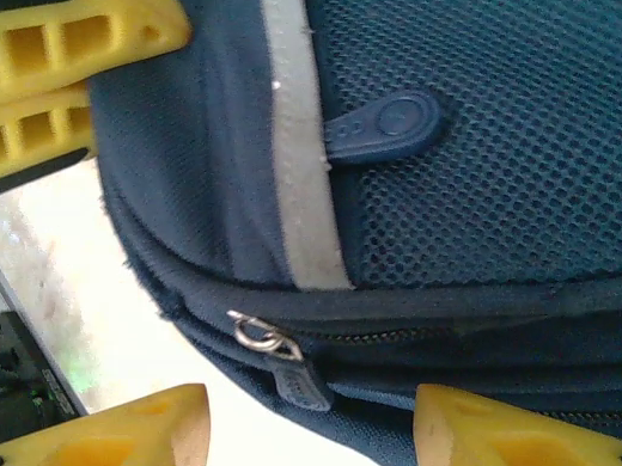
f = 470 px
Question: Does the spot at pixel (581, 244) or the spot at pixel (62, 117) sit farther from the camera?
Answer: spot at pixel (62, 117)

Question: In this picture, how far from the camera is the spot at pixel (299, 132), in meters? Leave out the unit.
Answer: 0.093

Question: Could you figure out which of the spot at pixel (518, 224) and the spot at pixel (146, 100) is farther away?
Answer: spot at pixel (146, 100)

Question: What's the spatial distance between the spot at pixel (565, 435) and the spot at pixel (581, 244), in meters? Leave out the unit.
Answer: 0.031

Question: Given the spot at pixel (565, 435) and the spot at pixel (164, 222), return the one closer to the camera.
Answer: spot at pixel (565, 435)

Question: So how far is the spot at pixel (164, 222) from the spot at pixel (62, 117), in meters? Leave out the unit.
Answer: 0.033

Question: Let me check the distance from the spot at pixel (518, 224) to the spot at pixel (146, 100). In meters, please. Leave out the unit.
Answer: 0.083

